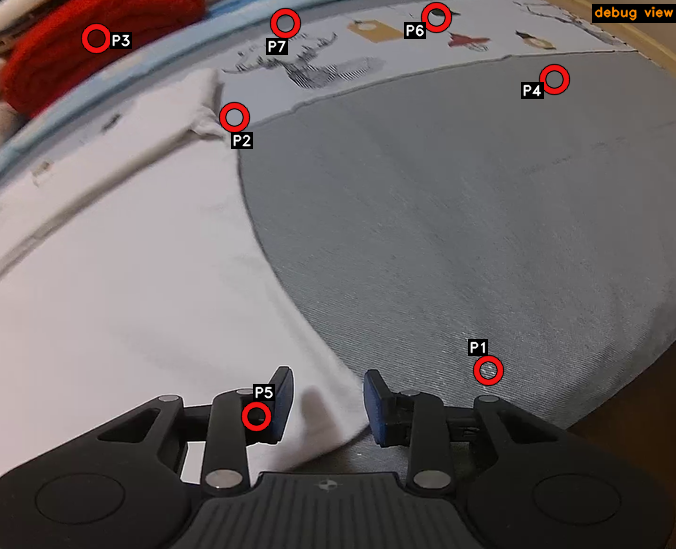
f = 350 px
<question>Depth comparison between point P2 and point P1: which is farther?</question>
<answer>Point P2.</answer>
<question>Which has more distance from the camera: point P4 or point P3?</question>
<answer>Point P3.</answer>
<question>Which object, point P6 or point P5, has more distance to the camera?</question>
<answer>Point P6.</answer>
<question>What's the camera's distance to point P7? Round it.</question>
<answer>~21 inches.</answer>
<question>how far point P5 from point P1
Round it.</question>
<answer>~5 inches.</answer>
